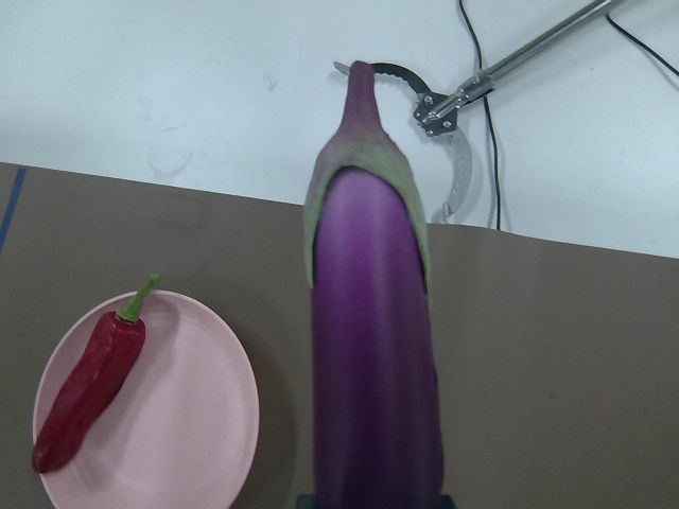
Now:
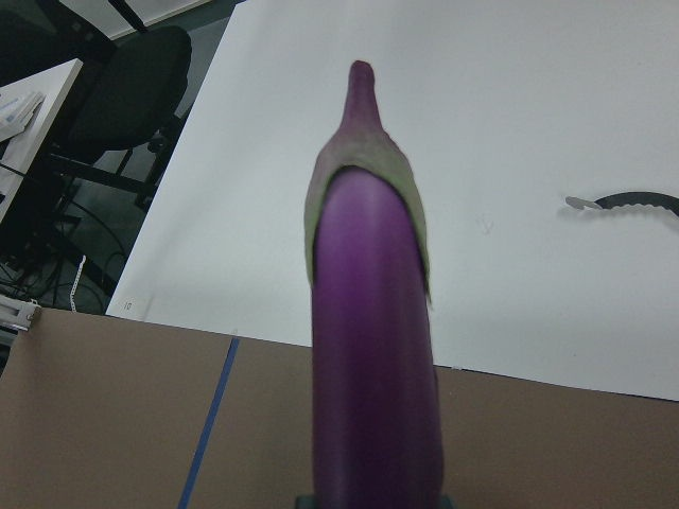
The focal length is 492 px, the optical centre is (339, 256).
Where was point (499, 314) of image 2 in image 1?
[273, 159]
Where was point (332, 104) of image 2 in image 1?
out of view
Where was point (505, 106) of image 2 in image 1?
out of view
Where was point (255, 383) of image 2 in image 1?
[44, 209]
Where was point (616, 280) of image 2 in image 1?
hidden
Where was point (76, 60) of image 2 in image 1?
out of view
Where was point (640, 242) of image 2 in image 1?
[383, 105]
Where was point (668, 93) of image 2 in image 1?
out of view
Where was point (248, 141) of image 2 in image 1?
out of view
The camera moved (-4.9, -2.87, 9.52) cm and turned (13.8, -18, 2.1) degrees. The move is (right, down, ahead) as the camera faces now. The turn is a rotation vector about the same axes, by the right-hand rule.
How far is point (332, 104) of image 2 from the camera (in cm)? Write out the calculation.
Match in image 1: out of view, so can't triangulate
Depth ≈ 72.1 cm
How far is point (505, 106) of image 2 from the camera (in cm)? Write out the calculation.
Match in image 1: out of view, so can't triangulate
Depth ≈ 56.8 cm
